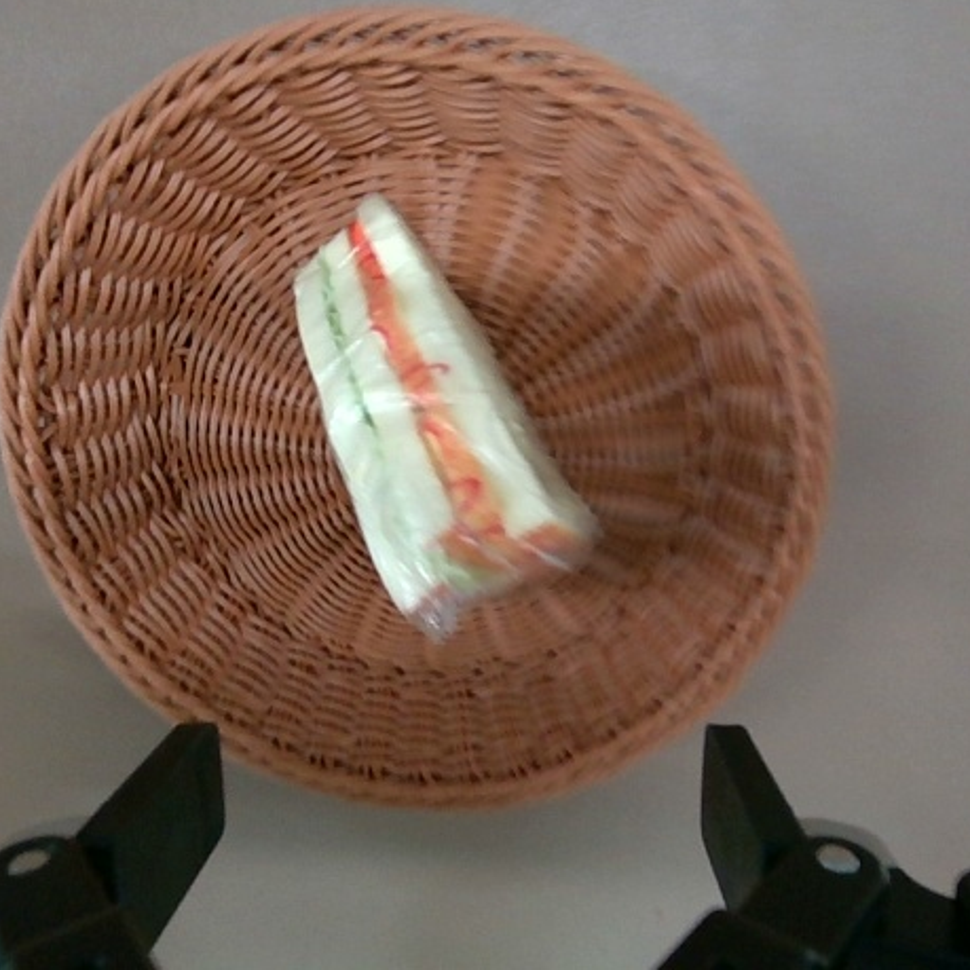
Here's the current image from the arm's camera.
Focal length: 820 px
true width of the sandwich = 2.2 inches
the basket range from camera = 12.4 inches
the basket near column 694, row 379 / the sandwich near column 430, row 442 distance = 5.1 inches
